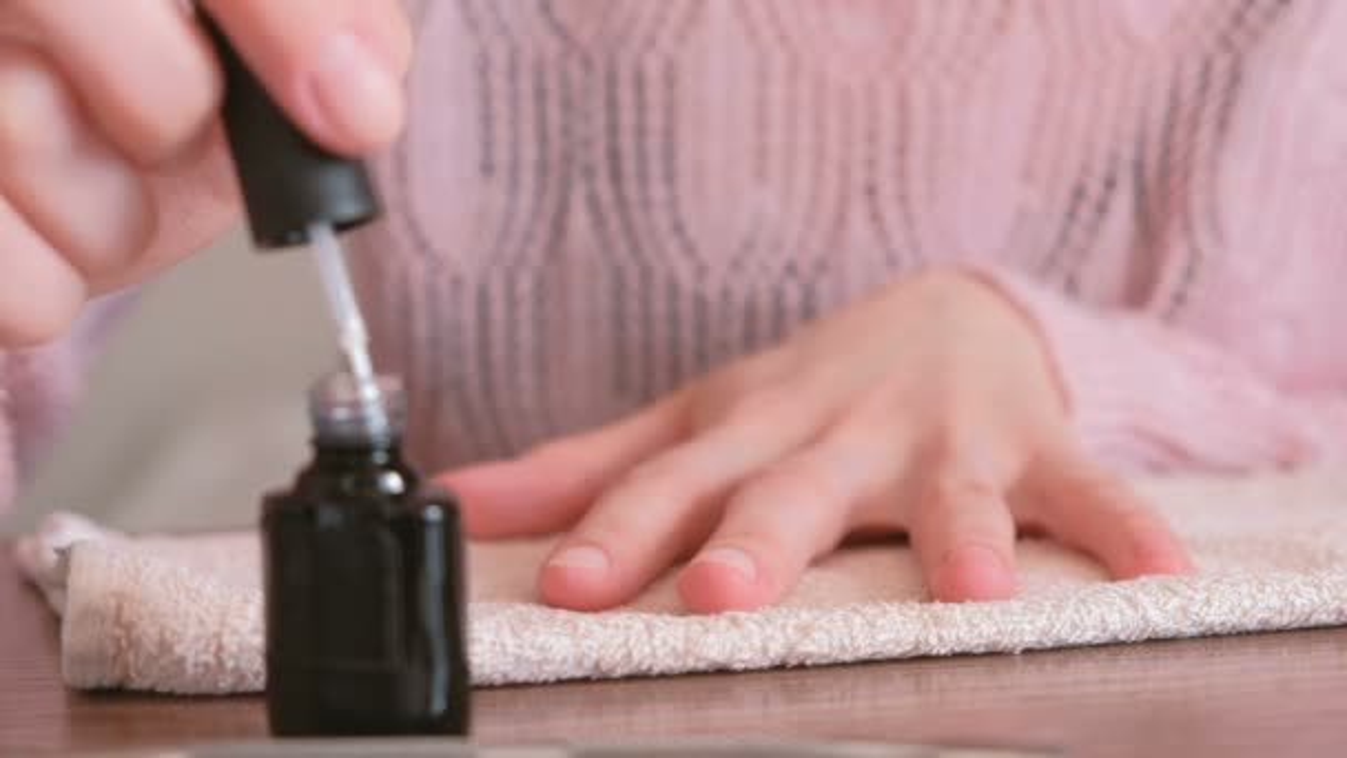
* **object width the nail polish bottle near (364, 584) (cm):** 2.6
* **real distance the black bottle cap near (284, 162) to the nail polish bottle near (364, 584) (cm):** 5.9
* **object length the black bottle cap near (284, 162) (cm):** 3.5
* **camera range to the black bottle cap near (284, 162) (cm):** 40.0
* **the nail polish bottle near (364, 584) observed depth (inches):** 15.5
